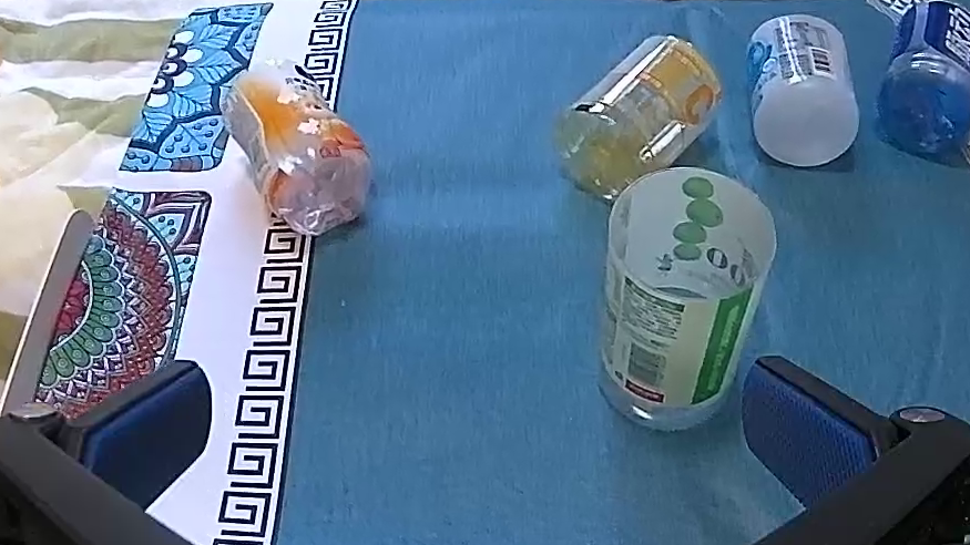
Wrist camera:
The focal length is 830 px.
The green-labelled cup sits 0.29 metres from the camera.
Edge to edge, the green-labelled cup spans 0.06 metres.
